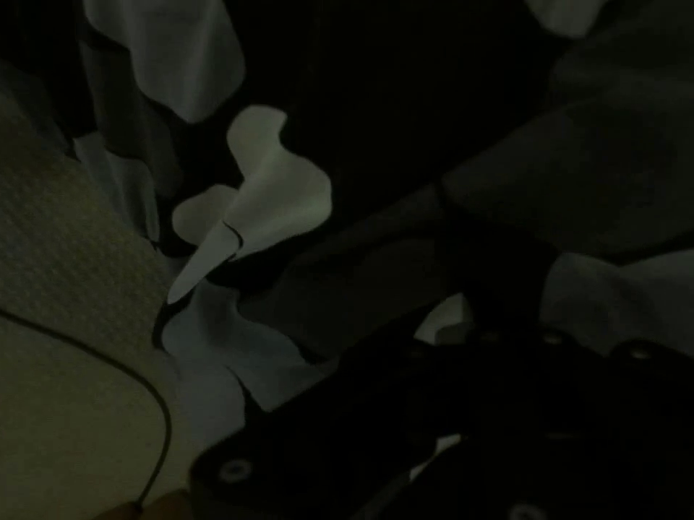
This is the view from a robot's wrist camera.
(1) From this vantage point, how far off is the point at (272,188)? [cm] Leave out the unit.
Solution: 17.9
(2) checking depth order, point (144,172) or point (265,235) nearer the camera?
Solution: point (265,235)
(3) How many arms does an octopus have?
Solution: An octopus has eight arms.
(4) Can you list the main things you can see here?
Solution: Camouflage-patterned fabric, a thin dark cord, a beige textured surface, black gripper parts
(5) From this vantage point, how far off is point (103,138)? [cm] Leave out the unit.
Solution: 34.0
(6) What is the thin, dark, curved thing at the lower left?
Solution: A cord or cable
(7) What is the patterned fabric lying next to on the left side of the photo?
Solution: It is next to a beige, textured surface that looks like carpet.
